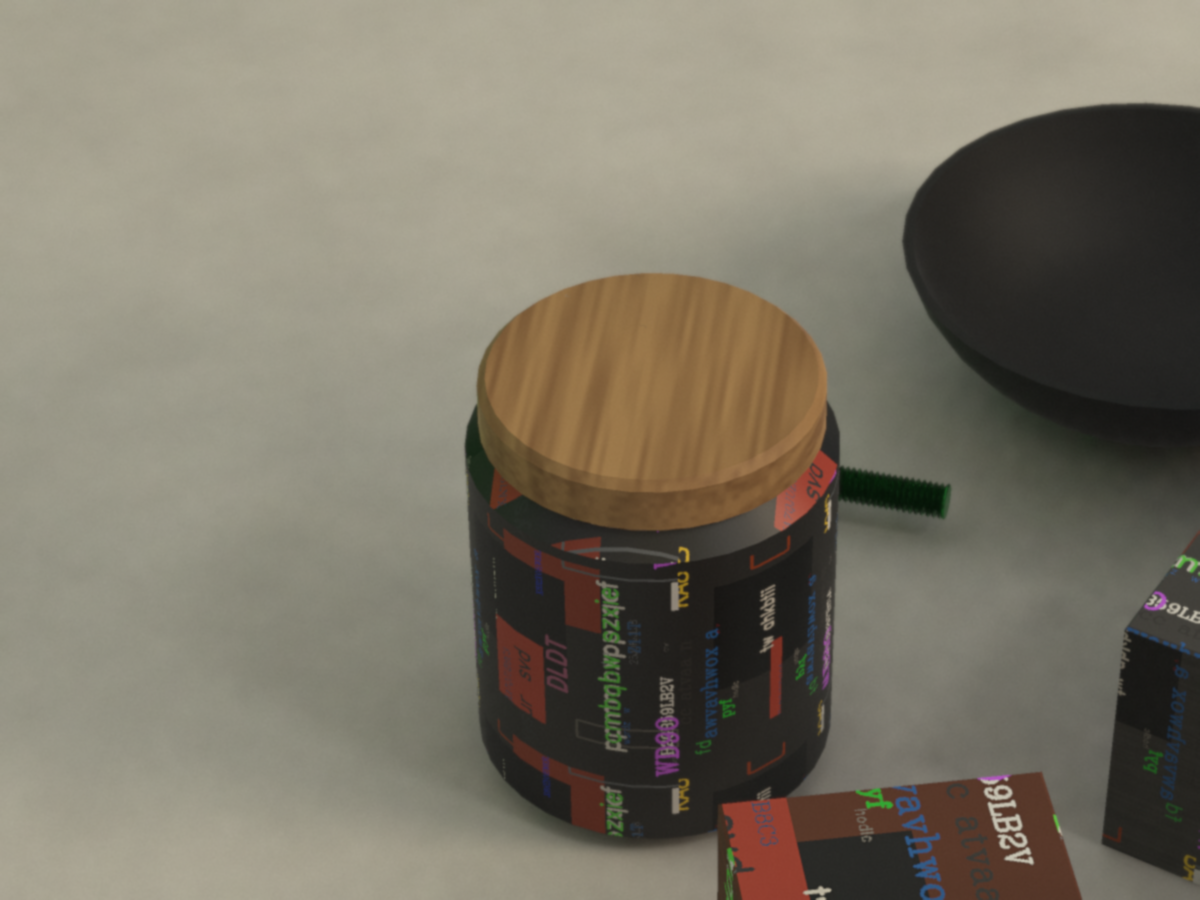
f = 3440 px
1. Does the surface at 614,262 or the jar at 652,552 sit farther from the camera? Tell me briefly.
The surface at 614,262 is deeper.
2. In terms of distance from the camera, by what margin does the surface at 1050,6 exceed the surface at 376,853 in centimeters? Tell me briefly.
Roughly 28.8 cm farther from the camera.
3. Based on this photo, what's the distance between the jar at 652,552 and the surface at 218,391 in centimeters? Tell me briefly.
I'd say 23.8 cm.
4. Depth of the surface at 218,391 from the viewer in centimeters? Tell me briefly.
Approximately 97.2 cm.
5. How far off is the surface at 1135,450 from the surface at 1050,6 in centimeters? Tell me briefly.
Best guess: 22.7 cm.
